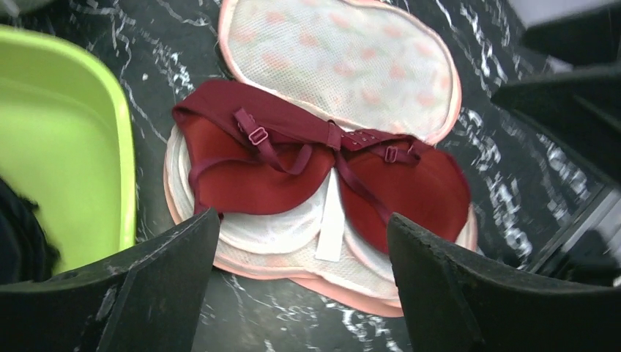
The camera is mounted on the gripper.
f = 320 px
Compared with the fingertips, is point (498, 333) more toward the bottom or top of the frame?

Point (498, 333) is nearer the bottom of the frame than the fingertips.

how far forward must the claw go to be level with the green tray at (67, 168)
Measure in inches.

I'd say 3.7in.

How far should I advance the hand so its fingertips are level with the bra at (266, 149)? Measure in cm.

Around 11.2cm forward.

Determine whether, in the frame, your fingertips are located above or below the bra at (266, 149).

The fingertips appear below the bra at (266, 149) in the frame.

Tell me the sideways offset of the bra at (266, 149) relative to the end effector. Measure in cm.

Best guess: 3.2cm left.

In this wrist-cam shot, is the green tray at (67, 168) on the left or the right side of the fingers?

My answer: left.

